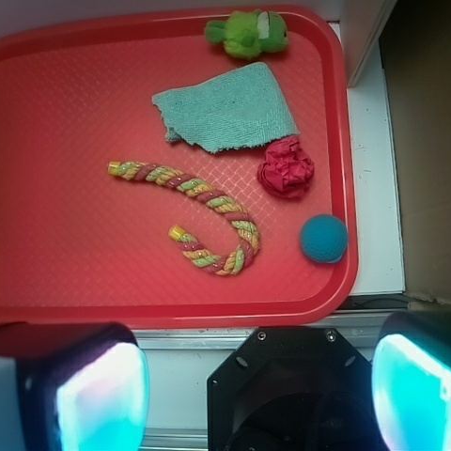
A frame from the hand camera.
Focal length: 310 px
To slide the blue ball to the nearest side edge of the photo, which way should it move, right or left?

right

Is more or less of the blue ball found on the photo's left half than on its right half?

less

